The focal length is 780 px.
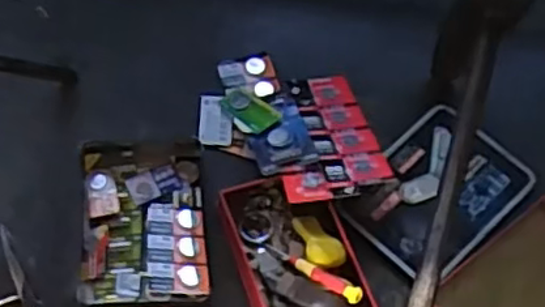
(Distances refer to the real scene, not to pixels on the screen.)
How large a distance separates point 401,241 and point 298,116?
14.4 cm

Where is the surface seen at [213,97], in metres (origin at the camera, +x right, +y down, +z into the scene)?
(-0.057, -0.053, 0.754)

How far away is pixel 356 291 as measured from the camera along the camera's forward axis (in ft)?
2.122

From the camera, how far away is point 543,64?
2.659 ft

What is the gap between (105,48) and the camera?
0.768m

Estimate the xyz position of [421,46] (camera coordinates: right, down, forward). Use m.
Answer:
(0.142, -0.103, 0.814)

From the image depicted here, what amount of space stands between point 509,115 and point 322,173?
0.225 meters

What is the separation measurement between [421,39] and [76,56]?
340 mm

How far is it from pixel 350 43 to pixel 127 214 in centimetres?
29.2

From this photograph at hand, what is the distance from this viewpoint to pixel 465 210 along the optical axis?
0.729 m

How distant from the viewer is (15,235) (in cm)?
66.2

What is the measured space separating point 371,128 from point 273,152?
0.097m

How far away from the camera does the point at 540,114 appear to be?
794mm

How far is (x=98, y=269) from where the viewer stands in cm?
66.0

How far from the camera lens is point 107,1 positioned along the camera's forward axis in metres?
0.796

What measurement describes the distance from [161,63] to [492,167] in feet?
1.056

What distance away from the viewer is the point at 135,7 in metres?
0.797

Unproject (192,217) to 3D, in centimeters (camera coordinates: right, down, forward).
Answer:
(-7.2, 5.7, 70.0)
